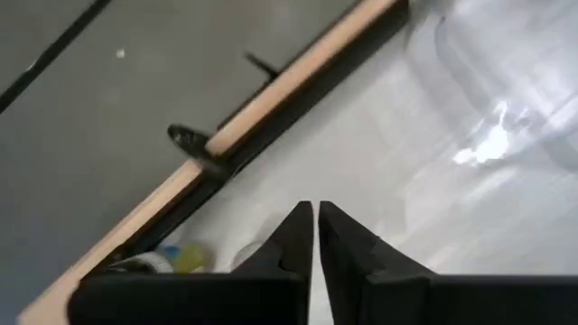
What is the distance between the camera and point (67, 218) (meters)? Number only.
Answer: 1.053
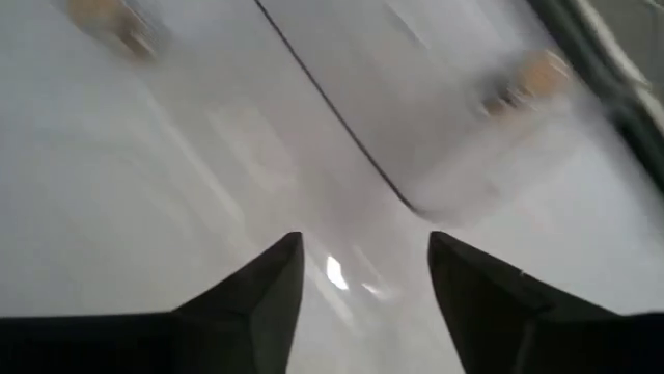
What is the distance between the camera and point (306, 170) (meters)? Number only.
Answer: 0.277
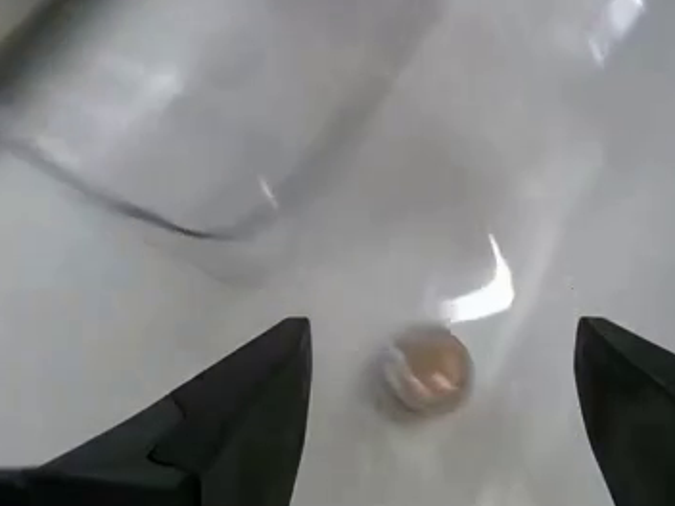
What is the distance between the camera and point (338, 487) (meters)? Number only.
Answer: 0.308
